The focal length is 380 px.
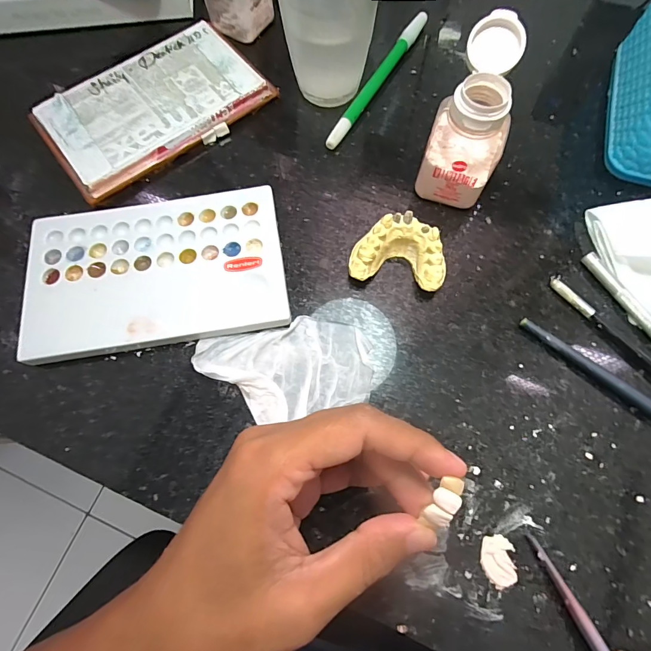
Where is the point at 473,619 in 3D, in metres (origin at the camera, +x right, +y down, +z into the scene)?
(0.070, 0.139, 0.177)

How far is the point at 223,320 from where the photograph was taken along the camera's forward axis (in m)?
0.219

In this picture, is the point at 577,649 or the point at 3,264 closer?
the point at 577,649

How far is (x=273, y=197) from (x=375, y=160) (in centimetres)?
7.8

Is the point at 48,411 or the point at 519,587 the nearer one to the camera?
the point at 519,587

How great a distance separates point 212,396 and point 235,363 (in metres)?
0.022

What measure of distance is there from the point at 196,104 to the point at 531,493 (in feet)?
1.041

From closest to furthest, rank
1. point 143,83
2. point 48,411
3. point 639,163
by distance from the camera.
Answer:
1. point 48,411
2. point 639,163
3. point 143,83

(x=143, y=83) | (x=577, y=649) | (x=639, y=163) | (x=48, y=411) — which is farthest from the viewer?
(x=143, y=83)

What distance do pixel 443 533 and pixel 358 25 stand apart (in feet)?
0.986

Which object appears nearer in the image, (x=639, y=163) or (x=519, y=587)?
(x=519, y=587)

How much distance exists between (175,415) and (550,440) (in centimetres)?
20.6

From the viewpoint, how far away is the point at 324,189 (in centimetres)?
25.6

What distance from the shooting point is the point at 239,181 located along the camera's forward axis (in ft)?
0.862

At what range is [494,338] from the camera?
220 mm

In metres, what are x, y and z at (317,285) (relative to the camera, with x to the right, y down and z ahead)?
(-0.005, -0.025, 0.234)

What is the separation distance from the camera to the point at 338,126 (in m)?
0.262

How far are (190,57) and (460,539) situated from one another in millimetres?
357

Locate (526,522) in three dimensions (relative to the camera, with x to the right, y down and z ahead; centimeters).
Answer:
(10.2, 9.9, 19.0)

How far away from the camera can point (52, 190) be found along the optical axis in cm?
25.5

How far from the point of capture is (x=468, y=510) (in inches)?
7.57

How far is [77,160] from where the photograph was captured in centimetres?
24.9

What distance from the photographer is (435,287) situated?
0.720 ft
